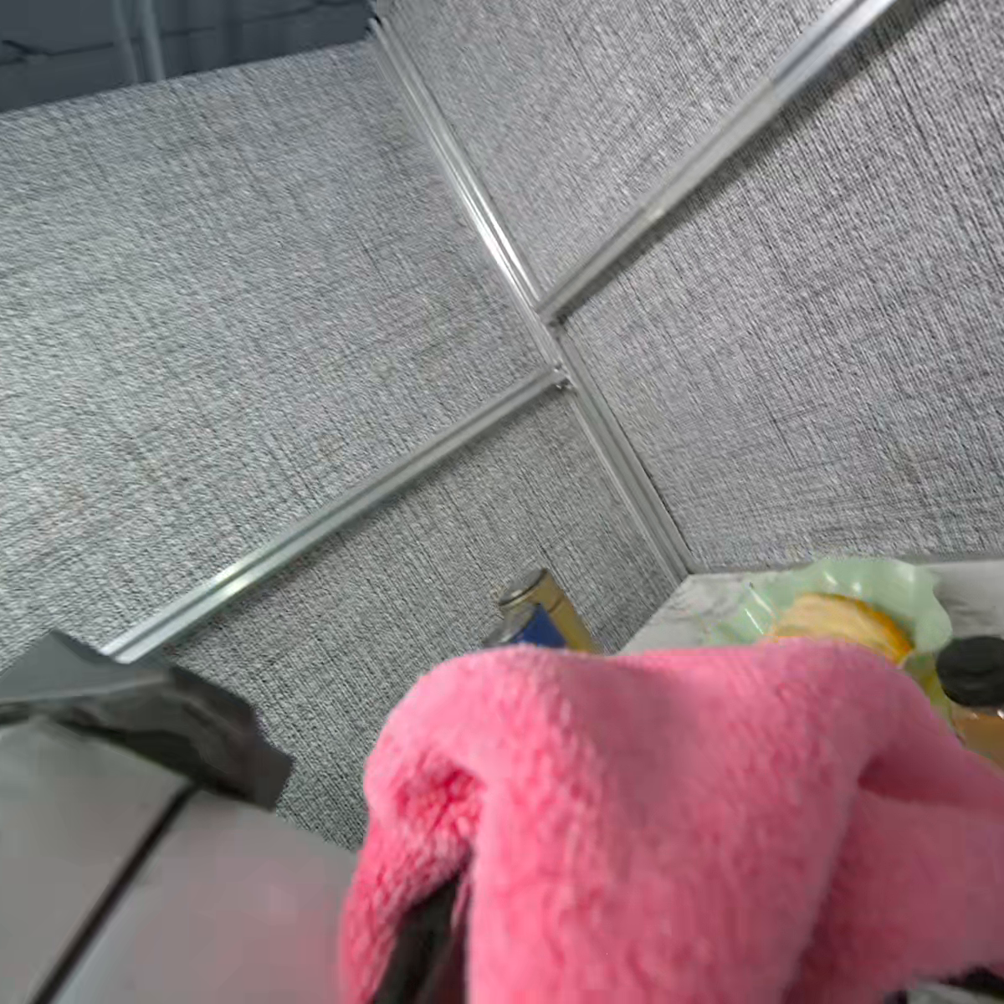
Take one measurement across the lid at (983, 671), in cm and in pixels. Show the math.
True size ≈ 3.8 cm
Opposite edges: (983, 636), (983, 706)
Size in the image = 706 - 636 = 70 px
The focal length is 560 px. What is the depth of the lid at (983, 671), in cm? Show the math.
Depth = focal length · true size / size in the image = 560 · 3.8 / 70 = 30.4 cm
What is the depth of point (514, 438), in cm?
84.8
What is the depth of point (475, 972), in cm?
5.6
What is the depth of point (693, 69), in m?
0.556
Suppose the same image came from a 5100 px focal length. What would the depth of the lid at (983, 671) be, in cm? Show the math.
Depth = focal length · true size / size in the image = 5100 · 3.8 / 70 = 276.9 cm
